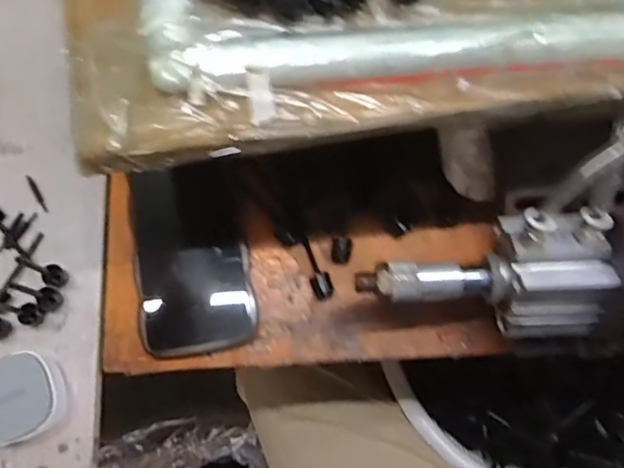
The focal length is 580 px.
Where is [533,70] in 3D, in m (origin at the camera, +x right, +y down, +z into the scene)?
(0.108, -0.079, 0.283)

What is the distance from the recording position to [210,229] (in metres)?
0.486

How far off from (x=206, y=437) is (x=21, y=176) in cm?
34.4

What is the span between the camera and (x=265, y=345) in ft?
1.315

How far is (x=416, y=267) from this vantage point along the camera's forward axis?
339 millimetres

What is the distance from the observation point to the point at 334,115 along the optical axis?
0.287 m

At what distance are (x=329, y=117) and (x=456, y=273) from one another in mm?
122

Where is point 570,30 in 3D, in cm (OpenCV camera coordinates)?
(12.4, -9.8, 27.8)

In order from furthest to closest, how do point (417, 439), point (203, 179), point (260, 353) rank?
point (417, 439) > point (203, 179) > point (260, 353)

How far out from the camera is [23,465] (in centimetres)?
38.2

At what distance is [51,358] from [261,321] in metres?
0.149

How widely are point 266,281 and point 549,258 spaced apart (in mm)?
186

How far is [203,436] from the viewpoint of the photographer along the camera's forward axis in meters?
0.626

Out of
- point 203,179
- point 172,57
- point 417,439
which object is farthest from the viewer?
point 417,439

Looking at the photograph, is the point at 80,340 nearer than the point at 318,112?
No

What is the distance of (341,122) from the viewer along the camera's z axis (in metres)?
0.288

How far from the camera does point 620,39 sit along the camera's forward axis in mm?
279

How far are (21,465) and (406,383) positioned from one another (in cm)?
33.7

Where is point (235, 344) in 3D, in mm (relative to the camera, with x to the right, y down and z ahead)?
(-53, 76, 399)

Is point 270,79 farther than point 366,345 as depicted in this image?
No

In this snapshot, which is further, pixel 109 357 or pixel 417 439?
pixel 417 439

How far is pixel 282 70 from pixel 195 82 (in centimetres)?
4.3

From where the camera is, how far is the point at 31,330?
0.404m
